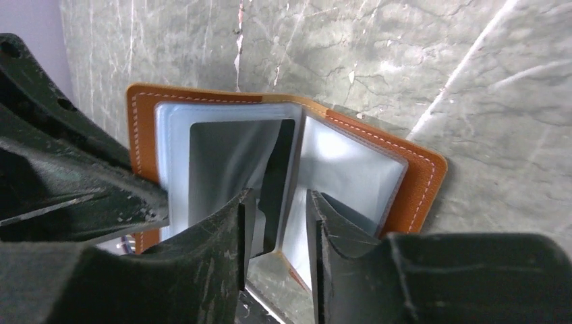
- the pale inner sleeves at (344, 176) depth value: 5in
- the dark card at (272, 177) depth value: 6in
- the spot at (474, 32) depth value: 4in
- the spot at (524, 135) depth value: 4in
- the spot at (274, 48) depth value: 6in
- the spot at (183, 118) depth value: 5in
